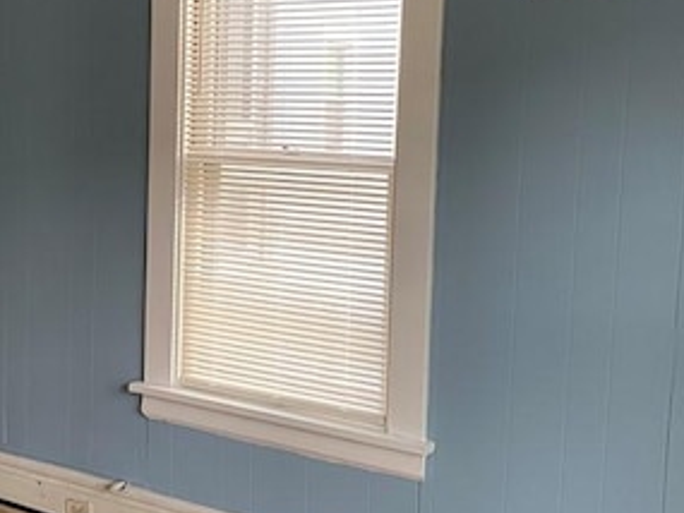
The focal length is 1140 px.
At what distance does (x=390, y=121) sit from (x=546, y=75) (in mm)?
434

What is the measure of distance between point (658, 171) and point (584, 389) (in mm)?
563

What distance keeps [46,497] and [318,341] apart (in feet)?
3.88

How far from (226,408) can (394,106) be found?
102 cm

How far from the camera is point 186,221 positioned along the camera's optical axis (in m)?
3.42

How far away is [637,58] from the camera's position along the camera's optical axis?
2.78 m

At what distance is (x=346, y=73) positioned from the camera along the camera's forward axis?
313 centimetres

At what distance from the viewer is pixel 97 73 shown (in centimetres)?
350

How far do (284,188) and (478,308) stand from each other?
655 millimetres

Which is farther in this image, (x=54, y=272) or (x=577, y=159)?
(x=54, y=272)

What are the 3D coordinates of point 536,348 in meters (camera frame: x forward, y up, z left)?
(2.97, -0.23, -0.48)

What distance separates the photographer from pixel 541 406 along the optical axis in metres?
2.98

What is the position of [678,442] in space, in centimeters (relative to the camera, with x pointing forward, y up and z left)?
(284, -44, -78)

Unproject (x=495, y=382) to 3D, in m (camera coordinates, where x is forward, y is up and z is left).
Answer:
(3.03, -0.32, -0.39)

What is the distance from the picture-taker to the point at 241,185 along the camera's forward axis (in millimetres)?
3334

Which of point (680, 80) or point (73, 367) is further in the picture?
point (73, 367)

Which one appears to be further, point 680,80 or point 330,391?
point 330,391

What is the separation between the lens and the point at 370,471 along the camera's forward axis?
10.5 feet

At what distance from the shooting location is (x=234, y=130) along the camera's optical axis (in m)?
3.32

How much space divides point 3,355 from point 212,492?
0.91 meters

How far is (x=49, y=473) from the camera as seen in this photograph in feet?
12.3
